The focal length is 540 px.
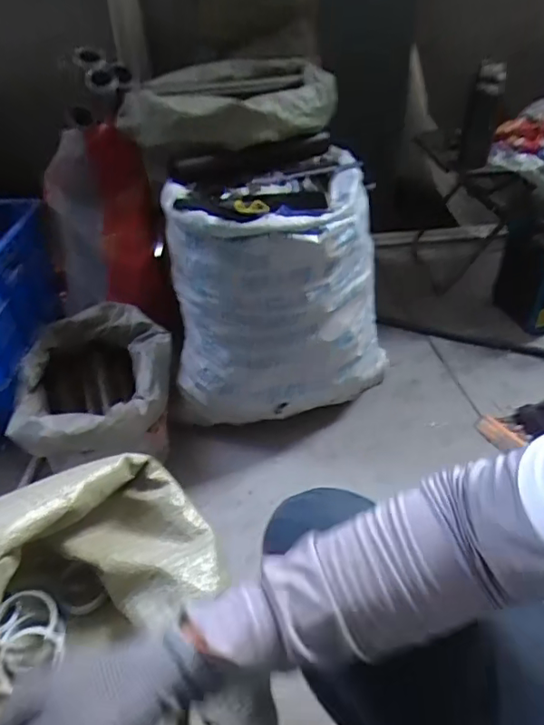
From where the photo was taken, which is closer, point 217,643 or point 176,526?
point 217,643

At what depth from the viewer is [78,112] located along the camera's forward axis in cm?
117.4

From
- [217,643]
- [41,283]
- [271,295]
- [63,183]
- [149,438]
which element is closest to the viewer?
[217,643]

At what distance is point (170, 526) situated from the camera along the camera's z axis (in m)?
0.616

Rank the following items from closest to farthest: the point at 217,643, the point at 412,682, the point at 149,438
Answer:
1. the point at 217,643
2. the point at 412,682
3. the point at 149,438

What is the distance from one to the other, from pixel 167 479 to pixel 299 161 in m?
0.711

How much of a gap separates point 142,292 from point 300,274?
1.965ft

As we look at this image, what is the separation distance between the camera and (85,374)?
50.31 inches

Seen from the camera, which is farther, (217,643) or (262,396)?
(262,396)

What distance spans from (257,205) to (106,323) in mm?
525

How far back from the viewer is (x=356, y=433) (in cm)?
117.4

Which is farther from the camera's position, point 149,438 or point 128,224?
point 128,224

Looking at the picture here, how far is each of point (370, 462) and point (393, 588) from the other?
807 mm

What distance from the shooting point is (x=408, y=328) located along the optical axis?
4.704 feet

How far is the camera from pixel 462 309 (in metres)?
1.447

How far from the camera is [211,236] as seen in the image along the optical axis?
91.7cm

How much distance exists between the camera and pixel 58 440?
0.996m

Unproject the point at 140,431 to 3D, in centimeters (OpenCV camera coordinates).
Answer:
(-25.3, 13.4, 103.9)

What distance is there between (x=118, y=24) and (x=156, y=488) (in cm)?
175.0

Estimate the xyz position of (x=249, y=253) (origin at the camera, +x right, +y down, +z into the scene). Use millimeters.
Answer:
(-38, -187, 921)

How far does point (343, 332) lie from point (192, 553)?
1.911ft

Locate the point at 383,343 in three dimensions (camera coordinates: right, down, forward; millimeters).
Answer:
(277, -49, 1341)

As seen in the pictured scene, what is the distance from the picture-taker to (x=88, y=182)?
119.2 cm
